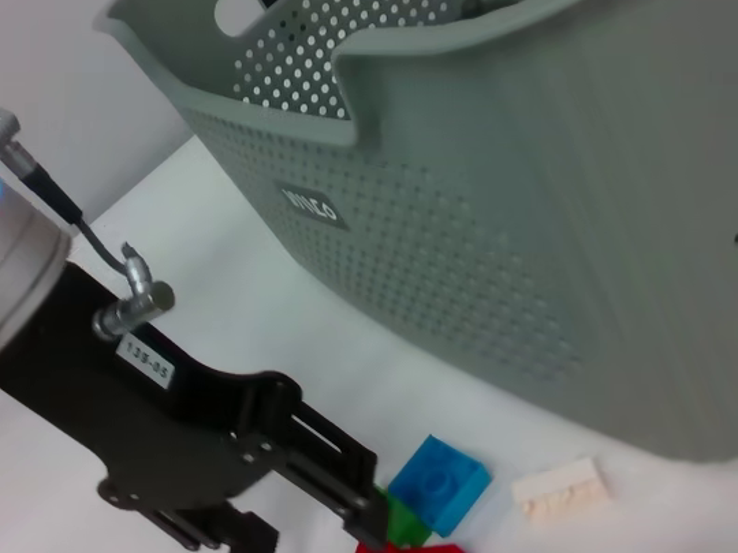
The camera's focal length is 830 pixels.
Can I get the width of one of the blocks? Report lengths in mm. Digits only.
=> 32
